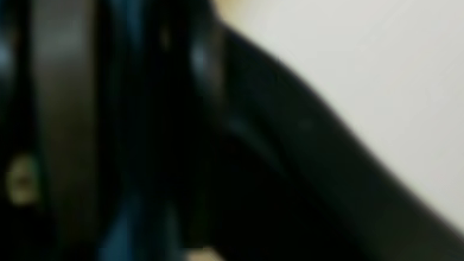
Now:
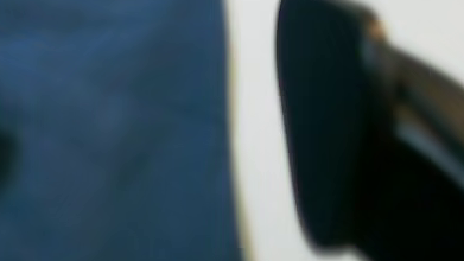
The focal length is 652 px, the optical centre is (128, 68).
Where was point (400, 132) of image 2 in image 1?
on the gripper
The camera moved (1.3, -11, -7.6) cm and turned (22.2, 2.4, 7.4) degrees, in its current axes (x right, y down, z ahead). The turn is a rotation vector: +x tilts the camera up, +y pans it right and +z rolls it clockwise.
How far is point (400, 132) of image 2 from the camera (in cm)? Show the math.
Same point in image 1: it moves with the camera, so can't triangulate
Depth by eye ~ 7.9 cm
